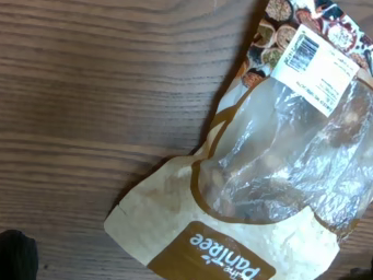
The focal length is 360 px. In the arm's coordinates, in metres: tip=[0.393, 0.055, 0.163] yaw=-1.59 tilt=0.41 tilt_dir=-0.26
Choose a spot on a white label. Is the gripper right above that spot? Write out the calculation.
White label: pixel (315, 63)
Going straight down, the gripper lands at: (177, 159)
Offset right in the image ≈ 0.082 m
Offset up in the image ≈ 0.066 m
Image right, in the arm's axes = (cos(yaw), sin(yaw)) = (cos(-1.59), sin(-1.59)) = (-0.019, -1.000)
Image up, in the arm's axes = (-sin(yaw), cos(yaw)) = (1.000, -0.019)
Move = offset right × image right + offset up × image up = 0.082 × (-0.019, -1.000) + 0.066 × (1.000, -0.019) = (0.064, -0.083) m
Target = tip + move = (0.393, 0.055) + (0.064, -0.083) = (0.457, -0.028) m
Distance to move = √(0.064² + (-0.083)²) = 0.105 m
Lined up (within 0.02 m)? 0.105 ≥ 0.02, so no
